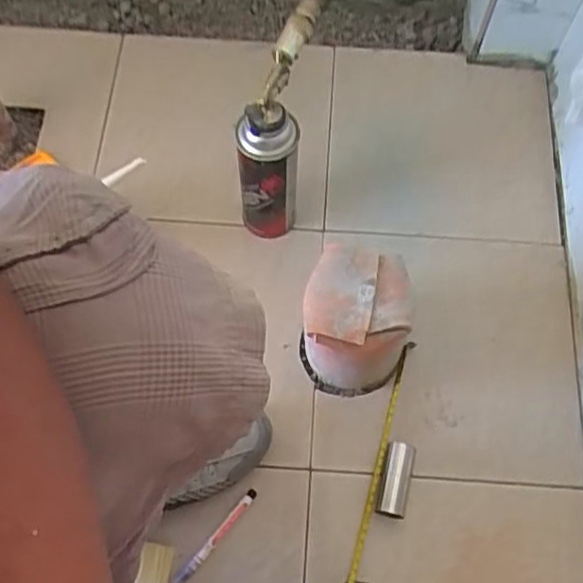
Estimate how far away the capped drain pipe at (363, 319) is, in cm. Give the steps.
Edges: (356, 244), (356, 395)
Actual size: about 15.7 cm
Size in pixels = 395 - 244 = 151 px
Focal length: about 650 px
Distance from the camera = focal length * actual size / size in pixels = 650 * 15.7 / 151 = 67.6 cm
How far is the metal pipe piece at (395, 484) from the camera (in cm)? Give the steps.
Edges: (402, 442), (389, 517)
Actual size: about 8.0 cm
Size in pixels = sqrt((402 - 389)^2 + (517 - 442)^2) = 76 px
Distance from the camera = focal length * actual size / size in pixels = 650 * 8.0 / 76 = 68.4 cm
